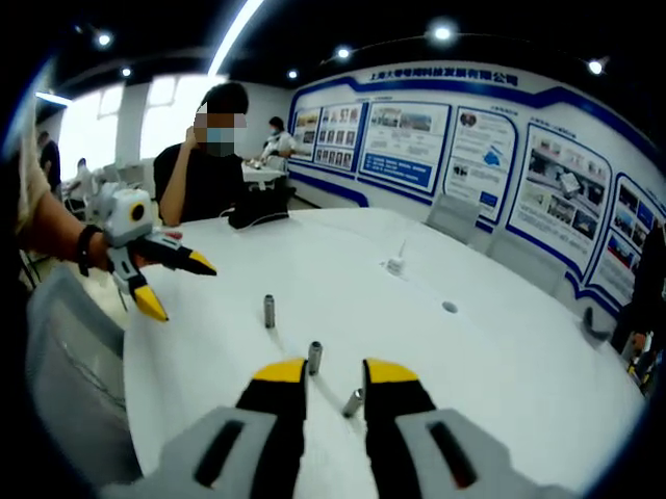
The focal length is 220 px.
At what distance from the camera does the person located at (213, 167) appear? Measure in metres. ~0.619 meters
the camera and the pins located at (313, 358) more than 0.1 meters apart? yes
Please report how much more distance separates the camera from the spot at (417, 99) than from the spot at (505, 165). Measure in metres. ~0.488 meters
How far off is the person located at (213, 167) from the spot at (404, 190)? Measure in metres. ~2.193 meters
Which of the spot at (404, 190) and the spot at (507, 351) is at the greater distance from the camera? the spot at (404, 190)
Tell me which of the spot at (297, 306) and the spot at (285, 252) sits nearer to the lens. the spot at (297, 306)
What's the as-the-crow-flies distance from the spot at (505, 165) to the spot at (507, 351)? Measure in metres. ~1.905 meters
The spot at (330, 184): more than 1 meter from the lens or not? yes
